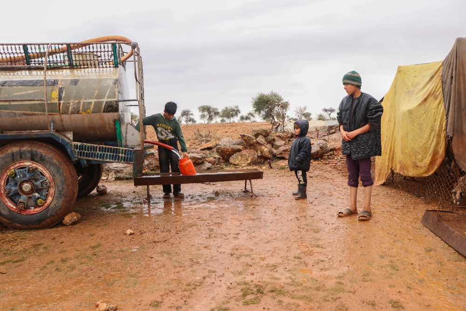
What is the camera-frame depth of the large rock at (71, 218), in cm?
456.6
